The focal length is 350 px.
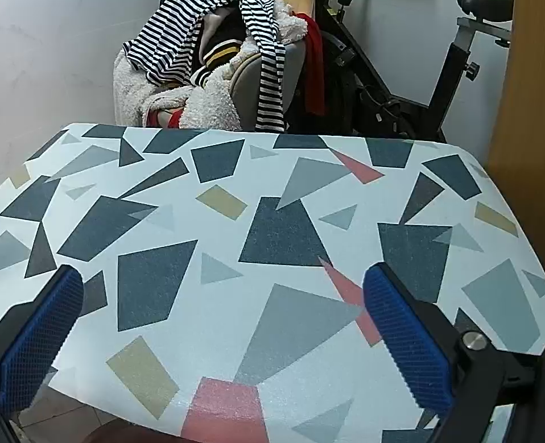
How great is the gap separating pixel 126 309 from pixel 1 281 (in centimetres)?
21.3

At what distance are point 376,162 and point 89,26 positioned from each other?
107.5cm

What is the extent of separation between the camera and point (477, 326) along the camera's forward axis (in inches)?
13.67

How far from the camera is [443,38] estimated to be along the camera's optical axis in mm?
1058

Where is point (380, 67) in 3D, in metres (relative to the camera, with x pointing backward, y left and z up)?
(-1.358, -0.484, 0.640)

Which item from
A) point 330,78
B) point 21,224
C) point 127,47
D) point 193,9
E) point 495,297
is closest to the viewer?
point 495,297

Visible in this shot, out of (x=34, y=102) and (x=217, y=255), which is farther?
(x=34, y=102)

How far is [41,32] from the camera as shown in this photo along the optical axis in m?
0.875

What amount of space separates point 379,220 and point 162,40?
2.830ft

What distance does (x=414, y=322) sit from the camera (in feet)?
0.290

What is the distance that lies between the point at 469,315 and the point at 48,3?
138.1 centimetres

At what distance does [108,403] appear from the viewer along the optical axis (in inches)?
11.58

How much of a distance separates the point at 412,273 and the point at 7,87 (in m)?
1.309

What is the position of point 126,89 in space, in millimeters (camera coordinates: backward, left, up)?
(-1019, 476, 429)

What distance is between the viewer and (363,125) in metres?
1.218

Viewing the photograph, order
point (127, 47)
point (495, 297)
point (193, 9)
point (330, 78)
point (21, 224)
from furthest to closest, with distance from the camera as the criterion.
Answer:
point (330, 78)
point (127, 47)
point (193, 9)
point (21, 224)
point (495, 297)

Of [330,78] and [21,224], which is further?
[330,78]

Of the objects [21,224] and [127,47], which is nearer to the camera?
[21,224]

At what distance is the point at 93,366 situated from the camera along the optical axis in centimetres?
32.0

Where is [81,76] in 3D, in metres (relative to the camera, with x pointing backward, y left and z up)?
(-1.062, 0.694, 0.520)

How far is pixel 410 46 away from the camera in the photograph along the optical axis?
119.0 cm

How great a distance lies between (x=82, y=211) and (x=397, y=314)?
552mm

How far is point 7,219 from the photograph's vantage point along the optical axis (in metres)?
0.493
